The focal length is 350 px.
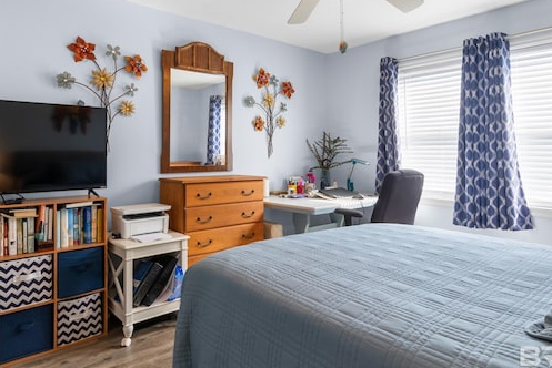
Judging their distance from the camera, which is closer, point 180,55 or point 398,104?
point 180,55

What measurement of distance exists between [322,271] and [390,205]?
1.61 m

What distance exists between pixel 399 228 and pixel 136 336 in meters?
1.86

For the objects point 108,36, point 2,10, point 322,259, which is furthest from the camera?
point 108,36

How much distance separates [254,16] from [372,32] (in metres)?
1.26

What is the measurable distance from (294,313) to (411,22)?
3.17 meters

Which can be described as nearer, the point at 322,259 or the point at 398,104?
the point at 322,259

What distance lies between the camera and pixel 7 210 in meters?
2.01

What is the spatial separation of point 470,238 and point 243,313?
4.11 feet

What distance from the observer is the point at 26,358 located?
6.79 feet

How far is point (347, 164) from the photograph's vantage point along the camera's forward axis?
4.15 m

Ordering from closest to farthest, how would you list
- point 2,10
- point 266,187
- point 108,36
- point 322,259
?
point 322,259 < point 2,10 < point 108,36 < point 266,187

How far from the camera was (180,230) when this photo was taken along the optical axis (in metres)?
2.67

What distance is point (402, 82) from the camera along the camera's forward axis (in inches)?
145

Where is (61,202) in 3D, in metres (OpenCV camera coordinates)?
(-1.36, 0.12, 2.17)

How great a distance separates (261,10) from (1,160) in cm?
219

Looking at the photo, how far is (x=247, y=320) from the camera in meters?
1.13

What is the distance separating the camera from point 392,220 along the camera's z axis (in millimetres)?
2807

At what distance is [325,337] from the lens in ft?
3.10

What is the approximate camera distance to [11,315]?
6.67 ft

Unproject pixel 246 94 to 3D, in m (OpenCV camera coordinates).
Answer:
(-0.30, -0.89, 3.48)

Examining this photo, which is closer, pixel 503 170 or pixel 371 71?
pixel 503 170

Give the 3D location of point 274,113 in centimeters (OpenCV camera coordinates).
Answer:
(-2, -76, 375)
